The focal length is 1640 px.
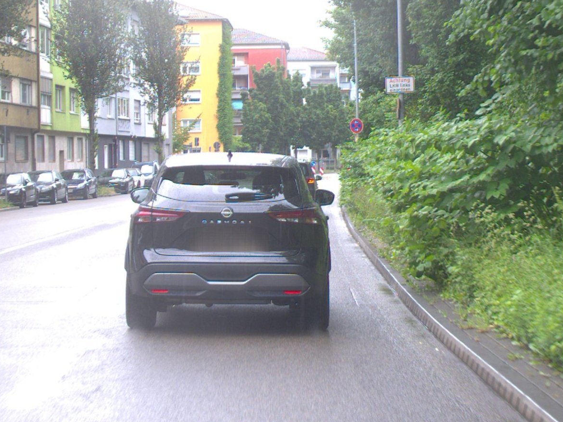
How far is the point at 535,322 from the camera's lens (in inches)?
473

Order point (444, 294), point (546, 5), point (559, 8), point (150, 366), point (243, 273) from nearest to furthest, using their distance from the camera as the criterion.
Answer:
point (150, 366) < point (243, 273) < point (559, 8) < point (546, 5) < point (444, 294)

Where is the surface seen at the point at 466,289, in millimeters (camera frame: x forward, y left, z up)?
(16759, -1887, -792)

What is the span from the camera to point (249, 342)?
13759 mm

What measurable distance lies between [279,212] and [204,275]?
0.80 m

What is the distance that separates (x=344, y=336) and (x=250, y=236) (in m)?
1.13

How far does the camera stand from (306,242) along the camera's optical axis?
13.6 meters

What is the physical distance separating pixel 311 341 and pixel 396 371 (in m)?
1.82

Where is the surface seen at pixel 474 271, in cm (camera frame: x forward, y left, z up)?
(1554, -183, -57)

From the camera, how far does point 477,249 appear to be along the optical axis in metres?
17.0

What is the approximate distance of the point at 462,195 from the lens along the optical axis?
17898mm

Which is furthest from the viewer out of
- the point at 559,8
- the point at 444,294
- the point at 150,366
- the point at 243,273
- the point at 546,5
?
the point at 444,294

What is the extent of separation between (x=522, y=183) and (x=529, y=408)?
651cm

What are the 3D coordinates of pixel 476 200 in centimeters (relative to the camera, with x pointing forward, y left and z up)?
(1682, -200, 11)

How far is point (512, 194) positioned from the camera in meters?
16.0

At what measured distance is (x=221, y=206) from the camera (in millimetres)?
13506

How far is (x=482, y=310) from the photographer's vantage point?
48.9ft

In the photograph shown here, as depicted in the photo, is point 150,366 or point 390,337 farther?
point 390,337

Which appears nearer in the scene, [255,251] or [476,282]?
[255,251]

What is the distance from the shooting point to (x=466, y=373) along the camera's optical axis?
11963mm

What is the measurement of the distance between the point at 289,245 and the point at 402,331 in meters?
1.50

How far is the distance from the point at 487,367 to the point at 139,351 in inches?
118

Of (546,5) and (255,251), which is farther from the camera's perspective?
(546,5)
